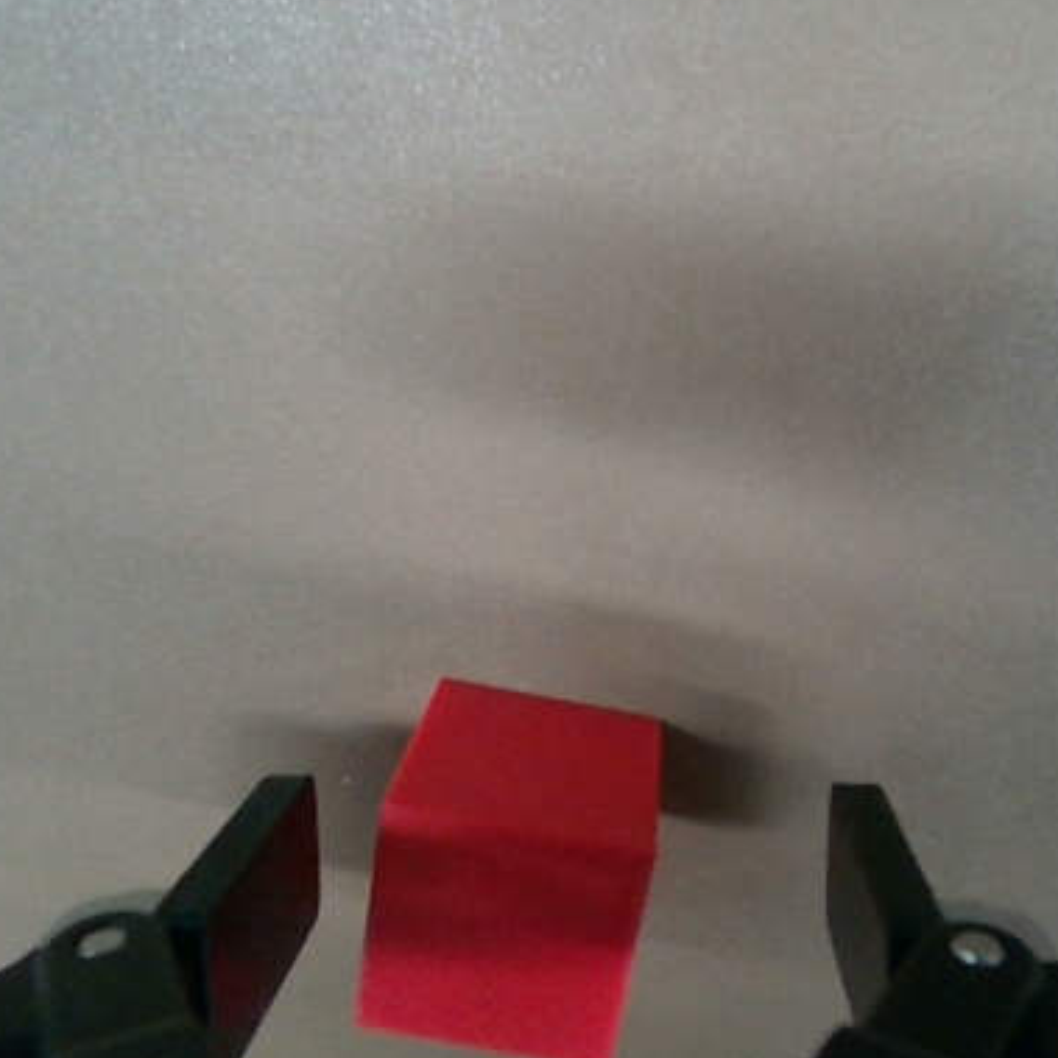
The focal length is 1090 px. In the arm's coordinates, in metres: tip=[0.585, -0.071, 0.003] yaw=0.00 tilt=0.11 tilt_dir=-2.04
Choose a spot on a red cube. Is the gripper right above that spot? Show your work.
Red cube: at (506, 872)
Going straight down, the gripper lands at: (571, 867)
Offset right in the image ≈ -0.005 m
Offset up in the image ≈ 0.017 m
Image right, in the arm's axes = (cos(yaw), sin(yaw)) = (cos(0.00), sin(0.00)) = (1.000, 0.000)
Image up, in the arm's axes = (-sin(yaw), cos(yaw)) = (0.000, 1.000)
Move = offset right · image right + offset up · image up = -0.005 · (1.000, 0.000) + 0.017 · (0.000, 1.000) = (-0.005, 0.017) m
Goal = tip + move = (0.585, -0.071) + (-0.005, 0.017) = (0.580, -0.054) m
Distance to move = √((-0.005)² + 0.017²) = 0.018 m
Lined up (within 0.02 m)? 0.018 < 0.02, so yes
